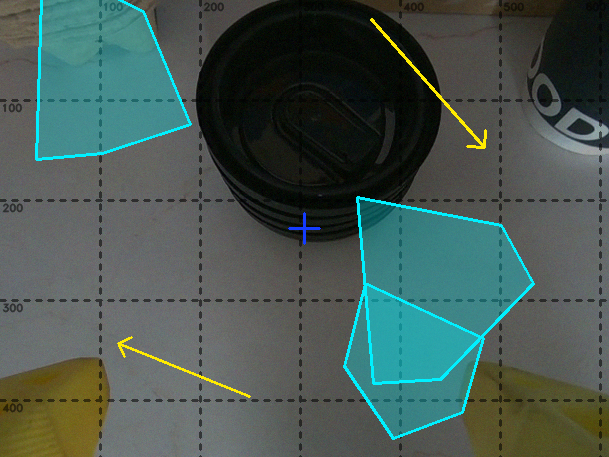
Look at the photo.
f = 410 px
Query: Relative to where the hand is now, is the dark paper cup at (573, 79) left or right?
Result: Right.
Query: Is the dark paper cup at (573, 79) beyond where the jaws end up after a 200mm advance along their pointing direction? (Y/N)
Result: N.
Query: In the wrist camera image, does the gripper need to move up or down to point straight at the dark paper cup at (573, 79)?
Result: Up.
